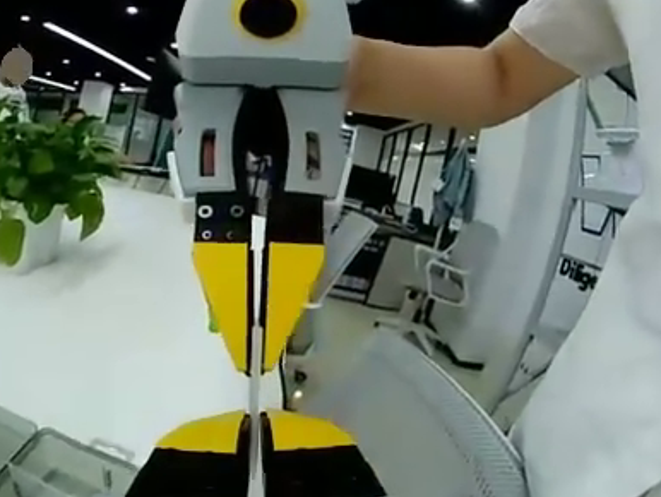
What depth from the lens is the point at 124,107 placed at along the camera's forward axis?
164.07 inches

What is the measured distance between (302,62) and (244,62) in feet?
0.083

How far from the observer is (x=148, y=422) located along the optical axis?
0.958ft

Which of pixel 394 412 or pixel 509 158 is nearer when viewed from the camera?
pixel 394 412

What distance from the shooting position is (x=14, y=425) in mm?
176

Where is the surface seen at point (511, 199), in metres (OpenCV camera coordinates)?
(1.270, -0.329, 2.269)

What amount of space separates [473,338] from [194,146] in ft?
8.064

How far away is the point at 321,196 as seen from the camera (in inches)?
5.52

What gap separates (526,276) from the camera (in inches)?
75.95

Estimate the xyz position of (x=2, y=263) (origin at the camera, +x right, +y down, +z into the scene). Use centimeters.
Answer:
(-54.8, 2.4, 42.3)

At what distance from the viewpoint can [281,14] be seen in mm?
117

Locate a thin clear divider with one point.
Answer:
[254, 398]

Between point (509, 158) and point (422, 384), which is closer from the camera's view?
point (422, 384)

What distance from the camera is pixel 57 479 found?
0.177 metres

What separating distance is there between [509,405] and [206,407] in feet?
4.285

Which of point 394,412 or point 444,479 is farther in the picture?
point 394,412

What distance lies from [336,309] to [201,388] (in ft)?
8.132

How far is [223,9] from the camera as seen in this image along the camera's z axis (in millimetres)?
111
